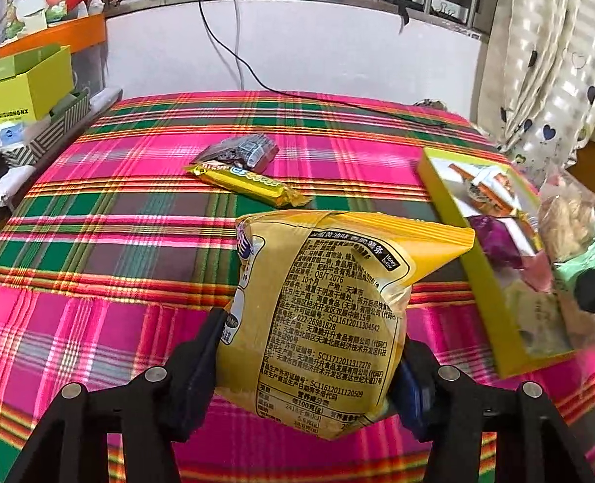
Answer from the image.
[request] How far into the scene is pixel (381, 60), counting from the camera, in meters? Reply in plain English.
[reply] The camera is separated from pixel (381, 60) by 0.645 meters.
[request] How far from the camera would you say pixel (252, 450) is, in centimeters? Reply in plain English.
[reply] From the viewpoint of this photo, pixel (252, 450) is 13.8 centimeters away.
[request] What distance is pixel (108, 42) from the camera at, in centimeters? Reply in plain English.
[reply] Measured from the camera, pixel (108, 42) is 54.0 centimeters away.
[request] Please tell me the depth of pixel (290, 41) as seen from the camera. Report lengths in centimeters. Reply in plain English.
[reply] Relative to the camera, pixel (290, 41) sits at a depth of 61.1 centimeters.
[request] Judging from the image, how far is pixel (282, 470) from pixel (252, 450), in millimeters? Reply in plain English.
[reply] In the real scene, pixel (282, 470) and pixel (252, 450) are separated by 20 millimeters, point to point.
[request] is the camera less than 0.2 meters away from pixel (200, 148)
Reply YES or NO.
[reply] NO
